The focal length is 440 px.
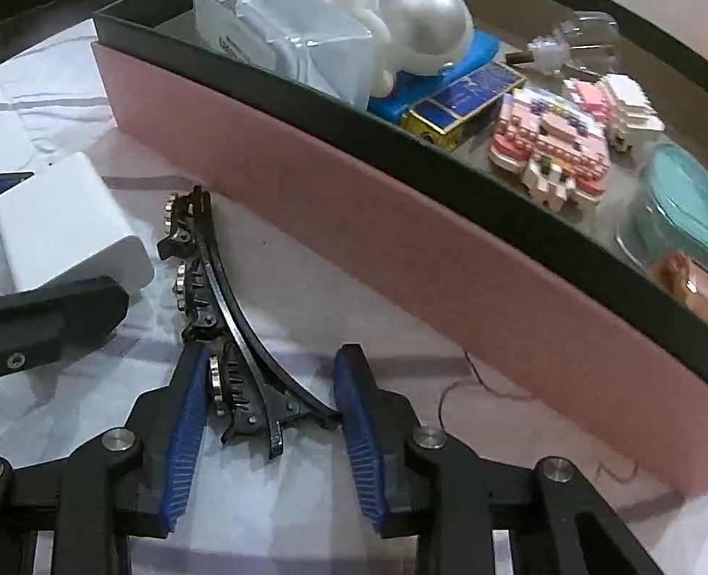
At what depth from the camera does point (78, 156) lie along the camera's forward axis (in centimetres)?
11.7

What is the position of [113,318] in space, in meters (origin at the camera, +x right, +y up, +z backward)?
(-0.064, -0.010, -0.107)

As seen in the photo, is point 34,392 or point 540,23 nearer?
point 34,392

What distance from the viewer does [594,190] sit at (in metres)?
0.153

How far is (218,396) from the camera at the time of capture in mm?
108

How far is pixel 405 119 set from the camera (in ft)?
0.542

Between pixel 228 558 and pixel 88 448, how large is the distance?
4.9 centimetres

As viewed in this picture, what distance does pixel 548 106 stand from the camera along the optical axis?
0.539ft

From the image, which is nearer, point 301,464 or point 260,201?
point 301,464

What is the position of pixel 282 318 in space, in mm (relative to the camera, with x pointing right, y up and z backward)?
(-21, -9, -130)

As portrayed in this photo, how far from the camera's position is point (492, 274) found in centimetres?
10.3

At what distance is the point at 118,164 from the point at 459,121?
0.138 m

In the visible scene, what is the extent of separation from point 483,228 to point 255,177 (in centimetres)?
7.3

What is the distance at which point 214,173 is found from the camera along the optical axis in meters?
0.146

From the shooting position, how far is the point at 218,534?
0.313 feet

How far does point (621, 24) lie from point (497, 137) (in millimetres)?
162

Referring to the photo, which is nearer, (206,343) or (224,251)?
(206,343)
